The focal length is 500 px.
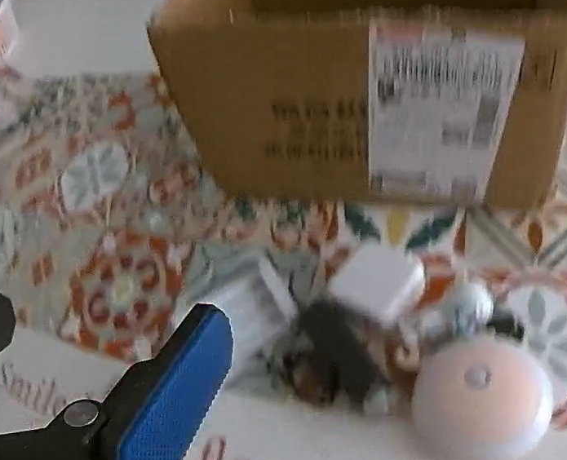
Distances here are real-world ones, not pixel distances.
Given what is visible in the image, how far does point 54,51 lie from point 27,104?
0.133 m

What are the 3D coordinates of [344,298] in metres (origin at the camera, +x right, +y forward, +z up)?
(0.033, 0.277, -0.038)

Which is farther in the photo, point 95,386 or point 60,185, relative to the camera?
point 60,185

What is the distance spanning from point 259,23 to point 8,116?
1.406ft

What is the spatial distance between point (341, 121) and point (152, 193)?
193mm

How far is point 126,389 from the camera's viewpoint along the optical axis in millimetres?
90

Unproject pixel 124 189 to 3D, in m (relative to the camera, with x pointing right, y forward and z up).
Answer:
(-0.138, 0.418, 0.031)

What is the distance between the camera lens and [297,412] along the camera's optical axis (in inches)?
10.80

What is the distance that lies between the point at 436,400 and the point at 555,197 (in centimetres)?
17.4

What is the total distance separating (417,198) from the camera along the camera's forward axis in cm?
32.0

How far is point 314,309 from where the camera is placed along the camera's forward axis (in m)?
0.278

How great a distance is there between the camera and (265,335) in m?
0.298

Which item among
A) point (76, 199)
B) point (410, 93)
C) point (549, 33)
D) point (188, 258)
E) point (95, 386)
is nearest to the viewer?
point (549, 33)

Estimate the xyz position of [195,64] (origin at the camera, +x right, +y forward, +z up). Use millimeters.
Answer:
(-53, 273, 91)

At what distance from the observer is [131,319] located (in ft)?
1.114

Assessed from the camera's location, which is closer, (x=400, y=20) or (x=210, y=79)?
(x=400, y=20)

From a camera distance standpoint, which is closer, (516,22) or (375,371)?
(516,22)

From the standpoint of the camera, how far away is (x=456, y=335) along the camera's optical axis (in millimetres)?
250

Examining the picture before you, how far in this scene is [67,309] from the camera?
35.9 centimetres

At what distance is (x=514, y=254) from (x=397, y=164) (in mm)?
94

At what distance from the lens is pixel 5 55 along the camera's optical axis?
66.3 cm

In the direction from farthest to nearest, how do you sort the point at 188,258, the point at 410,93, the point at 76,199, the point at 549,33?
the point at 76,199 > the point at 188,258 > the point at 410,93 > the point at 549,33

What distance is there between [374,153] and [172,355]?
22.0cm
